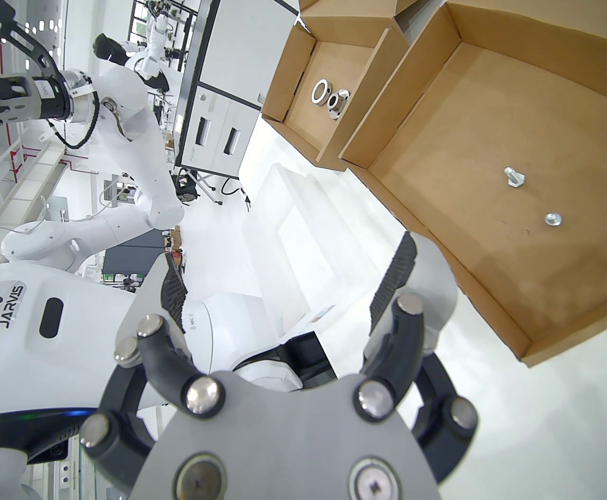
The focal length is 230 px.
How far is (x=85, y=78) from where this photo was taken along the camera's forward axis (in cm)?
30.4

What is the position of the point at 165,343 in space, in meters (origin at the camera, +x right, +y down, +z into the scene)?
(-0.041, 0.032, 0.072)

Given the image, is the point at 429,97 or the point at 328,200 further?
the point at 328,200

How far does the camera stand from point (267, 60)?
862mm

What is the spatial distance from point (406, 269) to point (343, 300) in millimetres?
277

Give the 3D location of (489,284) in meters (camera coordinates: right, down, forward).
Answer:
(0.216, 0.046, 0.234)

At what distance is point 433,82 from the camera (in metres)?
0.297

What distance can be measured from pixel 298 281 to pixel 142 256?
423.7 centimetres

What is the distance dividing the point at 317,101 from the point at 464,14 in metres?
0.308

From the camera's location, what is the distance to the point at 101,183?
521.9 cm

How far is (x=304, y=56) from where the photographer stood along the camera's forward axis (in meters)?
0.534

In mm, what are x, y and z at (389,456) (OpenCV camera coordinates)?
(22, 48, 48)

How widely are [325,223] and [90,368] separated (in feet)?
1.390

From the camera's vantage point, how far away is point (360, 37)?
38.8cm

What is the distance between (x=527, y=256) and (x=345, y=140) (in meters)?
0.292

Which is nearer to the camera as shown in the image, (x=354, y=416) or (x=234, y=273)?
(x=354, y=416)

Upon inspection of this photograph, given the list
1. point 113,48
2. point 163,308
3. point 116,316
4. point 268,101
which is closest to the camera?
point 163,308

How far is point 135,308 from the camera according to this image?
0.086 m

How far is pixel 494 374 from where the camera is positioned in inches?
8.87

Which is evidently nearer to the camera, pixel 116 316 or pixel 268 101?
pixel 116 316

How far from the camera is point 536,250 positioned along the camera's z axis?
20.3cm

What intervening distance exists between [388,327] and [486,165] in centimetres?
28.2

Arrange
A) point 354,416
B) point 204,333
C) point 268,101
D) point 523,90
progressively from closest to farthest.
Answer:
point 354,416
point 523,90
point 204,333
point 268,101
